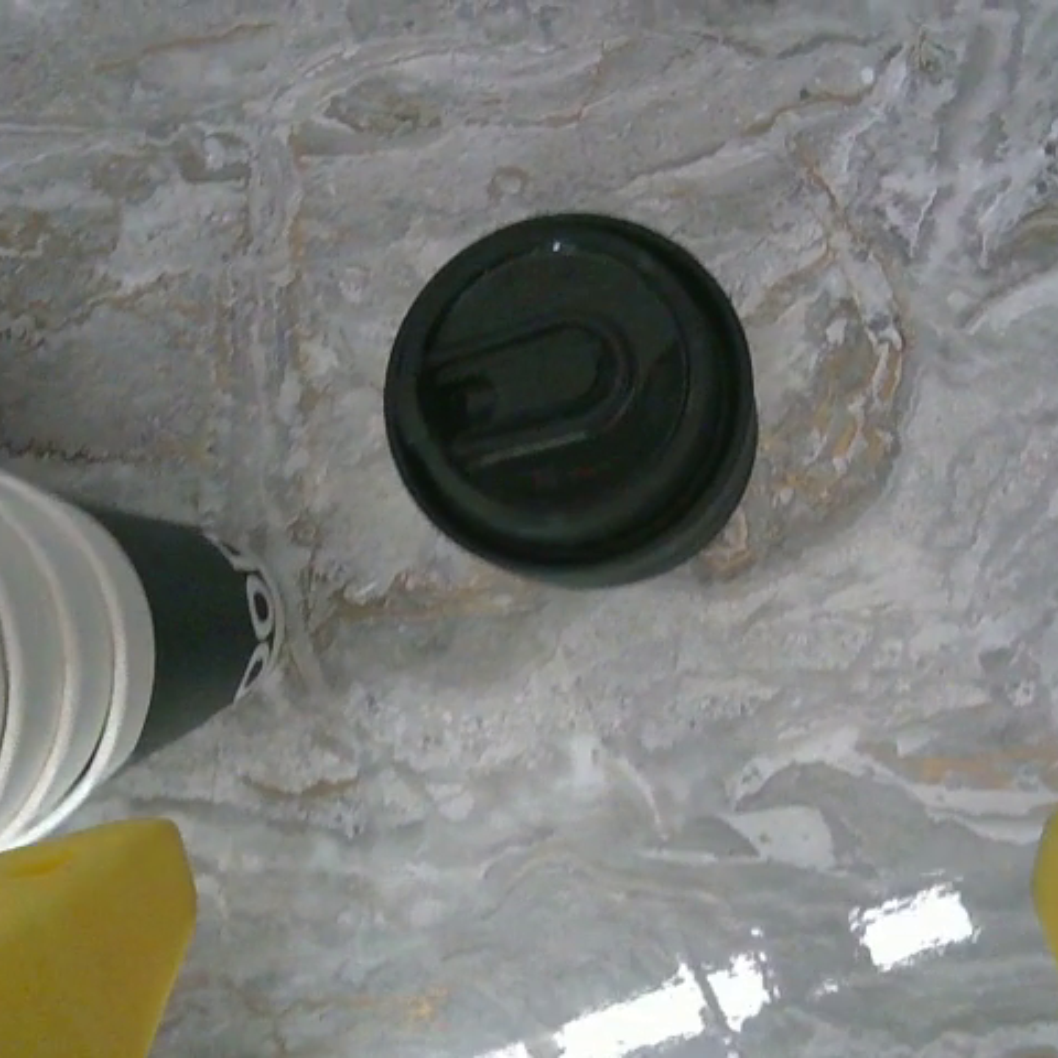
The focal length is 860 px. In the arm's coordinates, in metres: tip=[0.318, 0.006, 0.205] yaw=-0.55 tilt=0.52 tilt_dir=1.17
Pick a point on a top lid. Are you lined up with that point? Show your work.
Top lid: at (574, 424)
Spot straight below the gripper: (661, 677)
Error right in the image ≈ -0.015 m
Error up in the image ≈ 0.066 m
Image right, in the arm's axes = (cos(yaw), sin(yaw)) = (cos(-0.55), sin(-0.55)) = (0.853, -0.523)
Image up, in the arm's axes = (-sin(yaw), cos(yaw)) = (0.523, 0.853)
Move = error right * image right + error up * image up = -0.015 * (0.853, -0.523) + 0.066 * (0.523, 0.853) = (0.022, 0.064) m
Target = tip + move = (0.318, 0.006) + (0.022, 0.064) = (0.340, 0.070) m
Distance to move = sqrt(0.022^2 + 0.064^2) = 0.068 m
Lined up (within 0.02 m)? 0.068 >= 0.02, so no
